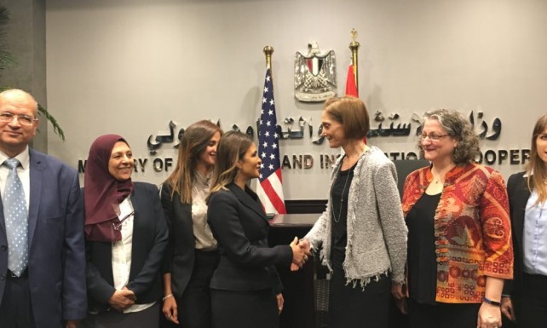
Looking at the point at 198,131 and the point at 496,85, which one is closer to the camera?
the point at 198,131

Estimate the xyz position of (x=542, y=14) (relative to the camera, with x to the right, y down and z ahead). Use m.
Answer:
(2.62, -1.46, 4.49)

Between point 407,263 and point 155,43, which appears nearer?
point 407,263

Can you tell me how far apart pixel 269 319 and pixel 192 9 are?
12.4 ft

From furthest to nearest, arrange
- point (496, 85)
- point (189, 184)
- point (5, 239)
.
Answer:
1. point (496, 85)
2. point (189, 184)
3. point (5, 239)

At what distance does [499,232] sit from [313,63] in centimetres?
322

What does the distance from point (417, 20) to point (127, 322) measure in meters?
4.00

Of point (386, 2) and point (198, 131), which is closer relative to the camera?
point (198, 131)

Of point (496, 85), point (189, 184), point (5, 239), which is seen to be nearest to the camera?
point (5, 239)

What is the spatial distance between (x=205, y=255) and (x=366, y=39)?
3238mm

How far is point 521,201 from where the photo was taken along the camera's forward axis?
1.95m

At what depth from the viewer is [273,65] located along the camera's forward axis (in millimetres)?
4765

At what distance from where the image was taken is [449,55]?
15.1 ft

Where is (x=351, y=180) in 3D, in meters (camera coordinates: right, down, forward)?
(0.32, 0.07, 1.85)

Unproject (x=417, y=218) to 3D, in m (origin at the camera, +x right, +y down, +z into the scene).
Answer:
(0.59, 0.22, 1.86)

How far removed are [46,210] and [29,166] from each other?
0.70 feet

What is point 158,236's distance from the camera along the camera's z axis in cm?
209

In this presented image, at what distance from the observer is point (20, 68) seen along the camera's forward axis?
15.4 ft

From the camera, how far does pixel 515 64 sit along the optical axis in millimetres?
4516

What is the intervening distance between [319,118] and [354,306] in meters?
3.12

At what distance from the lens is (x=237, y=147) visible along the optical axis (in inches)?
79.0

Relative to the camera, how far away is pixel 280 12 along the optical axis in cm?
475

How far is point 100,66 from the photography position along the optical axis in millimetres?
4940
